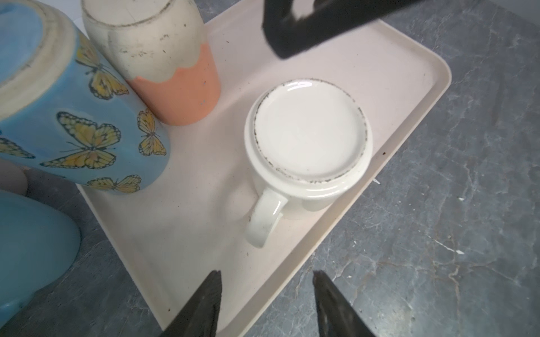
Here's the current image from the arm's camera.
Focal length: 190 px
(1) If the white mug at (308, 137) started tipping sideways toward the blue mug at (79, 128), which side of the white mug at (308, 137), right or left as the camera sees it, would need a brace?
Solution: left
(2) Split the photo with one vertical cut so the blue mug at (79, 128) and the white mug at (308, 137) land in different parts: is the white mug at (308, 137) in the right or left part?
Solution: right
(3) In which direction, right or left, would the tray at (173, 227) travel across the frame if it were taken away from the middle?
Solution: left
